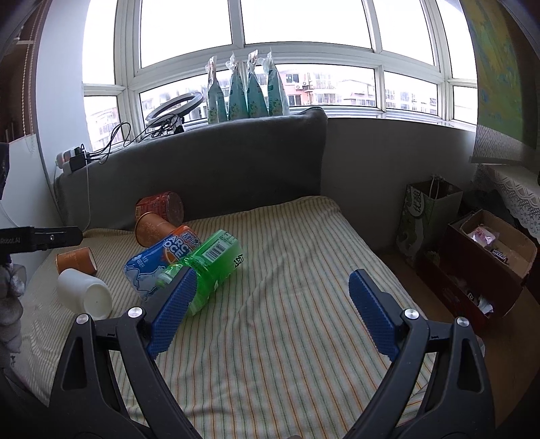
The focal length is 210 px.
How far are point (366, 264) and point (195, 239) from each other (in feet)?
0.821

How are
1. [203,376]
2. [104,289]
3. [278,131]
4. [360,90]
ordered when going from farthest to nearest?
[360,90] > [278,131] > [104,289] > [203,376]

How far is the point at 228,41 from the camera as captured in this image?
0.878 meters

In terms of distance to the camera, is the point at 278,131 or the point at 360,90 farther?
the point at 360,90

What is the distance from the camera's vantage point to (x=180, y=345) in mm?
185

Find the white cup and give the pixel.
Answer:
[84,294]

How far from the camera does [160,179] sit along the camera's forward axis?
432mm

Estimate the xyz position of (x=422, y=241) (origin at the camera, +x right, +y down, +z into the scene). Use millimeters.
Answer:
(440, 82, 486)

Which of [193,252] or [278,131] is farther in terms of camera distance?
[278,131]

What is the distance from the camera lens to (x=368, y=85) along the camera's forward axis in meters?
1.088

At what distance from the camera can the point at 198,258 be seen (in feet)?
0.787

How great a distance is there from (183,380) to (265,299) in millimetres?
142

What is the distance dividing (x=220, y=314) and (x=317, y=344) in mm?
118

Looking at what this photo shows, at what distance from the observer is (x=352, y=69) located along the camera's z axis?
102.9 centimetres

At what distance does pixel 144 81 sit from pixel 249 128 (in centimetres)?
104.0

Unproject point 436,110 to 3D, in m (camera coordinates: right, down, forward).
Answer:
(1.379, -0.855, 1.159)

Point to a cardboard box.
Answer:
[486,260]

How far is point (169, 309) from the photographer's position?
0.249 ft

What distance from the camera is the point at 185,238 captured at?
0.286 m
